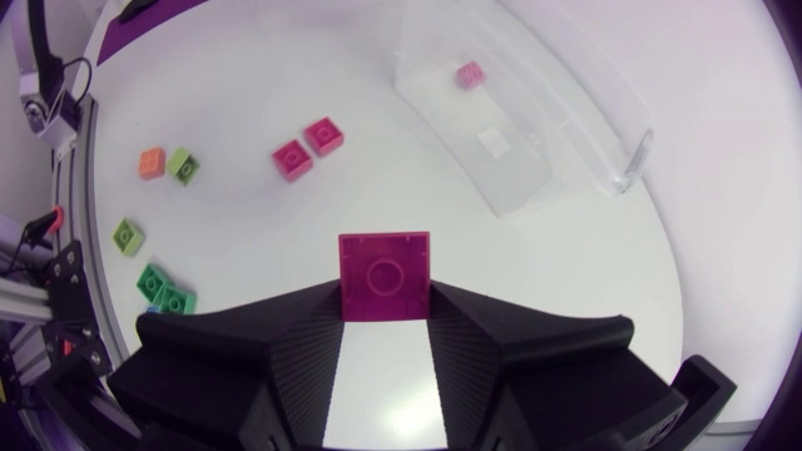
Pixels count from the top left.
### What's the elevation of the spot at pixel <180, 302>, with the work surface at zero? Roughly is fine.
2 cm

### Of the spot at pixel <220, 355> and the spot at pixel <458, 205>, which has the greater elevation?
The spot at pixel <220, 355>

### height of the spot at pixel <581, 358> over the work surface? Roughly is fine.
24 cm

